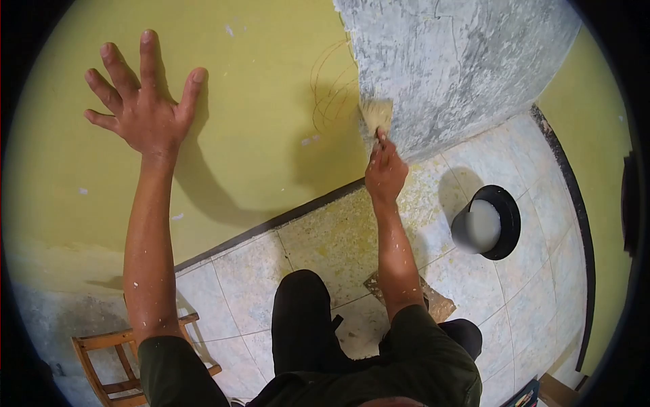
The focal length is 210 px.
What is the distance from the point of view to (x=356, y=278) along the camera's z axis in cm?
75.2

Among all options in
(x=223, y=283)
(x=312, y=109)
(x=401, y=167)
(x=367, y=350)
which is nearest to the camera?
(x=312, y=109)

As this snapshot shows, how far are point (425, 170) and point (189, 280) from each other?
1.263 meters

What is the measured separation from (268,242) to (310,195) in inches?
11.68

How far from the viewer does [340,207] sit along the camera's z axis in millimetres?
819

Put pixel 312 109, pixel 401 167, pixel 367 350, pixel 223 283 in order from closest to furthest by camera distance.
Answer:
pixel 312 109, pixel 401 167, pixel 367 350, pixel 223 283

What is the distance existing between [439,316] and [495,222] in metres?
0.416

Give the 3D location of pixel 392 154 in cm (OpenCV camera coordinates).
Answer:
(13.1, -9.1, 35.6)

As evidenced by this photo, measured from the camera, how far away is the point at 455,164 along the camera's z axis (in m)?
0.748

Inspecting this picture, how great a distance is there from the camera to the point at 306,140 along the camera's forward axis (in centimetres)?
39.8

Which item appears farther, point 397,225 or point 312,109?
point 397,225

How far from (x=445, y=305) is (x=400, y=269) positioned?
504 millimetres

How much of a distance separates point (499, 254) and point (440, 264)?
0.820 ft

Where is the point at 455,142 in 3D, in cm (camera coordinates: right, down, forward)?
(57.5, -26.3, 72.5)

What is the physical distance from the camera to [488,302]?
23.06 inches

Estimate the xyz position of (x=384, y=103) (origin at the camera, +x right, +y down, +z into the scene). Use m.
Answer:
(0.122, -0.195, 0.354)

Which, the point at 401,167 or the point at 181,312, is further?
the point at 181,312

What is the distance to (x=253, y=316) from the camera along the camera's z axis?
2.612 feet

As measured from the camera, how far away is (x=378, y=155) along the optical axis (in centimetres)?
37.9

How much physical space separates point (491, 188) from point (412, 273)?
0.451 metres

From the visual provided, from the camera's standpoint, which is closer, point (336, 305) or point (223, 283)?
point (336, 305)

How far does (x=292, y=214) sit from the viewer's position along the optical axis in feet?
2.730

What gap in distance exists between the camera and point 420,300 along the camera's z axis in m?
0.359
